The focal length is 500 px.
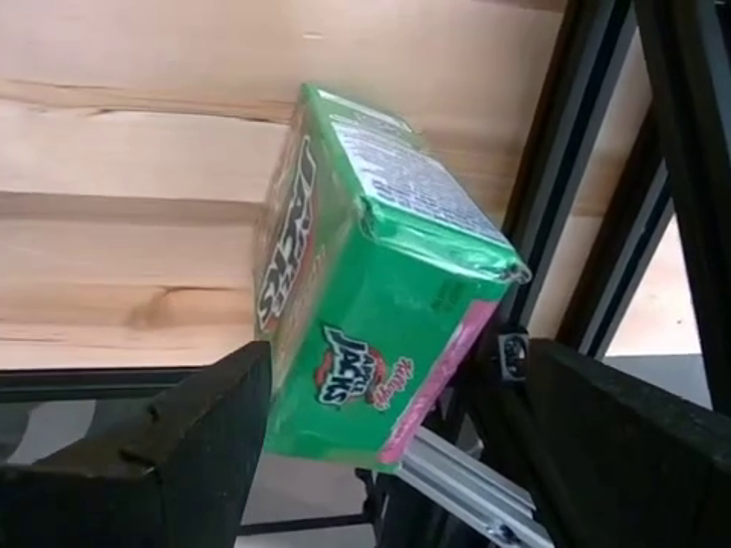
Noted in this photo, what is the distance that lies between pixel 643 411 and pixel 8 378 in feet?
0.901

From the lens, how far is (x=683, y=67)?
15.5cm

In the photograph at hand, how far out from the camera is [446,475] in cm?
23.3

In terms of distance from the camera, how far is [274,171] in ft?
0.680

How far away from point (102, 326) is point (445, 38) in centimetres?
20.0

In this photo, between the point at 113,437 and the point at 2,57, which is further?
the point at 2,57

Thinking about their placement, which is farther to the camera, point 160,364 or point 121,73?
point 160,364

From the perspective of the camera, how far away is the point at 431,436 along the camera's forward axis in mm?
251

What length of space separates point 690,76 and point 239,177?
0.539ft

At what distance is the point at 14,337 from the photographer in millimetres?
227

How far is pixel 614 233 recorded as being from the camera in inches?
10.07

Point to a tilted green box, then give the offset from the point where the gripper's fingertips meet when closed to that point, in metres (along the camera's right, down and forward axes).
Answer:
(372, 289), offset (-0.007, -0.015, 0.002)

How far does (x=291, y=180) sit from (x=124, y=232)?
88mm

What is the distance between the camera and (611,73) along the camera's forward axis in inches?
7.92

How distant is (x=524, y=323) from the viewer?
26.8 cm

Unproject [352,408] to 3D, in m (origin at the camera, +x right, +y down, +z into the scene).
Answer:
(-0.003, 0.035, 0.130)

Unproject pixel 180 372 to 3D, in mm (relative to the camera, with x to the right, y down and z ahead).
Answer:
(-97, 51, 256)

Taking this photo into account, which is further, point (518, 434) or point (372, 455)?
point (518, 434)
